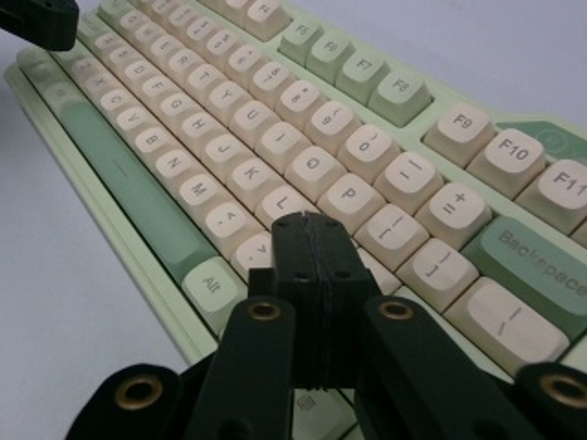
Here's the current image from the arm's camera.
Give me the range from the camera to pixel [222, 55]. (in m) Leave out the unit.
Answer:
0.188
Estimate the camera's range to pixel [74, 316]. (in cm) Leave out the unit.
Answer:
16.2
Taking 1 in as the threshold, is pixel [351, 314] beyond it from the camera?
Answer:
Yep
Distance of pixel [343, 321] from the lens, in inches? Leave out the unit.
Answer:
2.9
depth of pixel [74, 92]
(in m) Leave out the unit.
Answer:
0.197
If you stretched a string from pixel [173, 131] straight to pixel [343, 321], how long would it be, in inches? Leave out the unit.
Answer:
5.2
